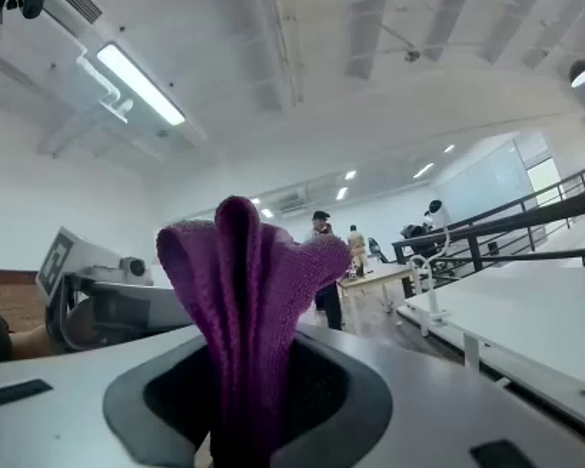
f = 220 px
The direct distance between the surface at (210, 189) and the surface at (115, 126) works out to 1.73 m.
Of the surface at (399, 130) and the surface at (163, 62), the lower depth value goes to the surface at (163, 62).
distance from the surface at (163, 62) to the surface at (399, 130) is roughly 3.48 m
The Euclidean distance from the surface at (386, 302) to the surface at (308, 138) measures 2.98 m.
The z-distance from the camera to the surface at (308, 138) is 3.22 m.
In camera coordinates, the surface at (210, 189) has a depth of 3.26 m.
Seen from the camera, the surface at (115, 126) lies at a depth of 2.10 m.
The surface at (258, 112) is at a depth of 3.19 m.
